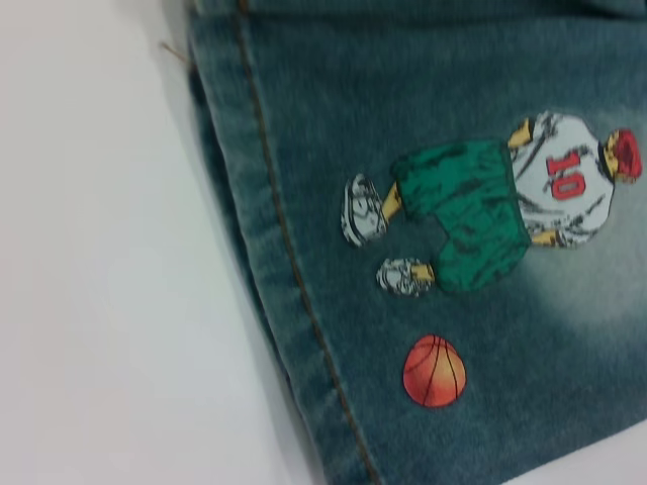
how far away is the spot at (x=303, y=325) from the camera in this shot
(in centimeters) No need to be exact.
Its depth is about 21 centimeters.

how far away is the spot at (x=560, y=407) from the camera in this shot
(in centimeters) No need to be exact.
Its depth is about 25 centimeters.

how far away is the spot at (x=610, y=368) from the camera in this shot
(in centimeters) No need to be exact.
Its depth is about 27 centimeters.

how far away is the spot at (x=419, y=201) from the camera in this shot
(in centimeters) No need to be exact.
Its depth is about 23 centimeters.

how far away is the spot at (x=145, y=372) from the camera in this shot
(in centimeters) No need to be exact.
Its depth is about 19 centimeters.

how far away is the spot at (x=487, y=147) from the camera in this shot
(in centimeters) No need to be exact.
Its depth is about 25 centimeters.

